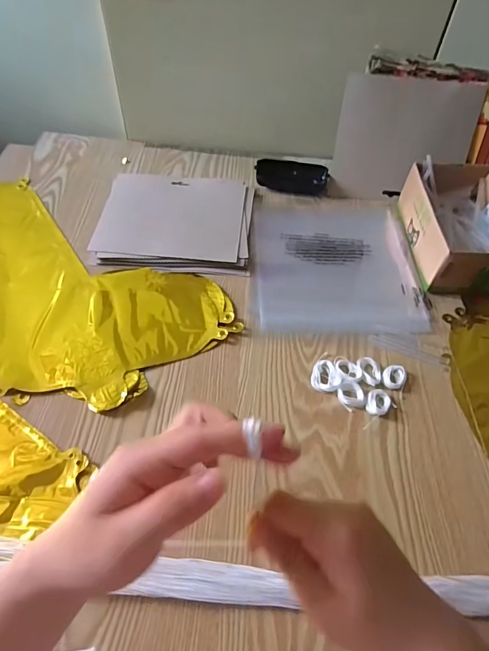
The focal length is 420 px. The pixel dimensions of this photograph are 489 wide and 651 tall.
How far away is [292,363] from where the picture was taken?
467 mm

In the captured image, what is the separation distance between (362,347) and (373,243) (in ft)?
0.599

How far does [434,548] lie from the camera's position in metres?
0.362

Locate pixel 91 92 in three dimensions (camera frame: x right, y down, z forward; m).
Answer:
(-0.418, -0.638, 1.150)

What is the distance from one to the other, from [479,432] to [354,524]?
281 millimetres

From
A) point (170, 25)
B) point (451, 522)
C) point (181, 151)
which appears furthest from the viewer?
point (181, 151)

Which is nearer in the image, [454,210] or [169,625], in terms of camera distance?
[169,625]

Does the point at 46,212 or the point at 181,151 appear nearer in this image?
the point at 46,212

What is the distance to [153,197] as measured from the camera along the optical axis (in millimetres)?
615

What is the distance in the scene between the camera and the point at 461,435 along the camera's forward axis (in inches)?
16.64

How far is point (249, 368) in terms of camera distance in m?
0.461

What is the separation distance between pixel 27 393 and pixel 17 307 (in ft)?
0.400

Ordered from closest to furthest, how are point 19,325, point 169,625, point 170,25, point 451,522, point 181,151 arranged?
point 169,625
point 451,522
point 19,325
point 170,25
point 181,151

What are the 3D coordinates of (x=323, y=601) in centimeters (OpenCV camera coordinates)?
(3.9, 13.6, 20.7)

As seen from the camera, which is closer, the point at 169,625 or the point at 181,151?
the point at 169,625

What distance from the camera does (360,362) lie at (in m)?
0.461

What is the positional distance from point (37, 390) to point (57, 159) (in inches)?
16.84

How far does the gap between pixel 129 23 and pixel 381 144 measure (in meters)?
0.398

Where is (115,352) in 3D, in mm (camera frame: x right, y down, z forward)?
(-141, 29, 462)

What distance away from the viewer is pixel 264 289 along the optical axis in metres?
0.531

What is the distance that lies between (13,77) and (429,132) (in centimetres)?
98.1

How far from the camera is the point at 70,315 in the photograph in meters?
0.494

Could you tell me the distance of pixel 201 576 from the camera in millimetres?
331
